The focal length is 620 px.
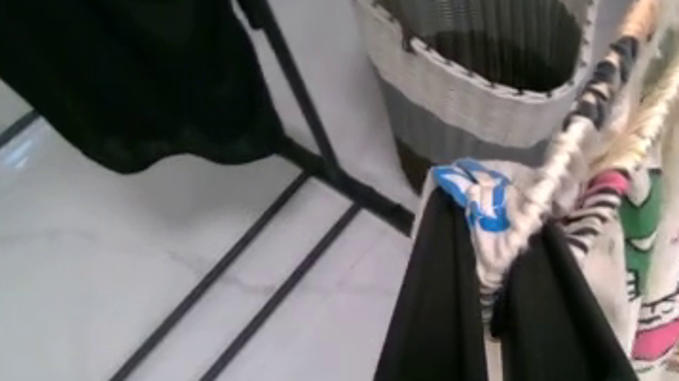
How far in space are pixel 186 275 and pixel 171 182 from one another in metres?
0.234

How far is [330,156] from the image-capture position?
46.55 inches

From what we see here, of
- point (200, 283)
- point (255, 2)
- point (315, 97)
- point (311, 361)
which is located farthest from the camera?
point (315, 97)

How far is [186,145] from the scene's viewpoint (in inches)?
36.69

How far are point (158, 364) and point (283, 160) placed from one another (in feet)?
1.538

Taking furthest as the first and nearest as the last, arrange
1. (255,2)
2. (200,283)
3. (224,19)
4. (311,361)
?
(200,283) > (311,361) > (255,2) > (224,19)

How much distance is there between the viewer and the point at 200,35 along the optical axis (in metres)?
0.741

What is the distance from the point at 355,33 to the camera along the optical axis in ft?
4.900

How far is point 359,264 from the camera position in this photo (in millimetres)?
1169

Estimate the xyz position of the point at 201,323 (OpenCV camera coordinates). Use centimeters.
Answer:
(-24.9, 24.7, 118.5)

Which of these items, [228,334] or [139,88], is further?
[228,334]

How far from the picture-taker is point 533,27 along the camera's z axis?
42.38 inches

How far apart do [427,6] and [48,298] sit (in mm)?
936

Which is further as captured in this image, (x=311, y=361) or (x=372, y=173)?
(x=372, y=173)

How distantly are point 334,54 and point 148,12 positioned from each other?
0.799 metres

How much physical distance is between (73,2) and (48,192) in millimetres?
837

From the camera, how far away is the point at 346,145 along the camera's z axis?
52.09 inches

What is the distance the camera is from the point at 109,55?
2.550ft

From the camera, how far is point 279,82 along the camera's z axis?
57.60 inches

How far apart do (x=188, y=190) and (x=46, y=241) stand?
310 mm

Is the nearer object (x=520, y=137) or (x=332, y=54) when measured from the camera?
(x=520, y=137)

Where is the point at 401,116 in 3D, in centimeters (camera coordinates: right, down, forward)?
(10.1, -11.8, 99.5)

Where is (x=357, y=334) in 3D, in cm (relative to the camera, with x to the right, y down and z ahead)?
(3.5, 25.5, 109.5)
